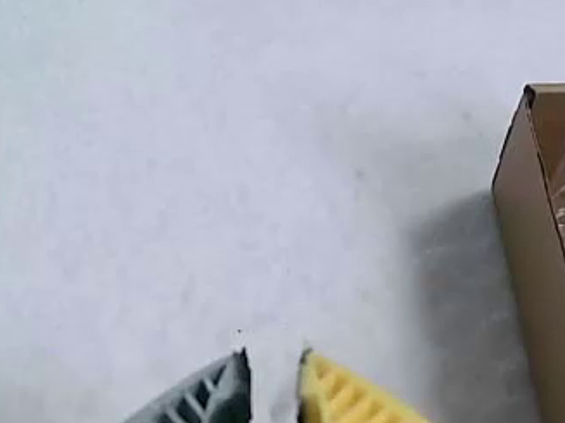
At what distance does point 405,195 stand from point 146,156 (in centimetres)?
10.2

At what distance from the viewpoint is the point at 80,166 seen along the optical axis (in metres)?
0.301

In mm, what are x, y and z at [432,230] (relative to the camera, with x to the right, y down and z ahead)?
(56, 7, 286)

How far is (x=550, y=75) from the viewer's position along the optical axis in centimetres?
33.8

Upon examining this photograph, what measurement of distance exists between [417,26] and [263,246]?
140 millimetres

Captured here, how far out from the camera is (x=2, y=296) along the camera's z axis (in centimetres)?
26.5

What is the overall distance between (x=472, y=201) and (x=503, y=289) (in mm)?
40

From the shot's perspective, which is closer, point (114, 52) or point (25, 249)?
point (25, 249)

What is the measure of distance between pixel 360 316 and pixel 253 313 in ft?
0.120

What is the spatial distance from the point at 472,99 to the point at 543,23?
6.3 centimetres

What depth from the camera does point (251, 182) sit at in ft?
0.980

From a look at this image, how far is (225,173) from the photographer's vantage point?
30.1 cm

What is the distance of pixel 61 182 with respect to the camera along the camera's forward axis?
296 millimetres

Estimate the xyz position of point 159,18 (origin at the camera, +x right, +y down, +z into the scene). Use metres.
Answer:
(-0.055, -0.087, 0.355)

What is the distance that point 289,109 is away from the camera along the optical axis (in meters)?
0.322

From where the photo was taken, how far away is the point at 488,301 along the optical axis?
0.268 m

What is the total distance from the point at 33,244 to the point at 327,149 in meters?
0.116

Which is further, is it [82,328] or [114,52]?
[114,52]

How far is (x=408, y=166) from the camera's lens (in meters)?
0.305

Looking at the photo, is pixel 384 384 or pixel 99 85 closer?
pixel 384 384

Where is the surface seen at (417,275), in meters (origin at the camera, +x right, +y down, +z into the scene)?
(0.048, 0.023, 0.274)
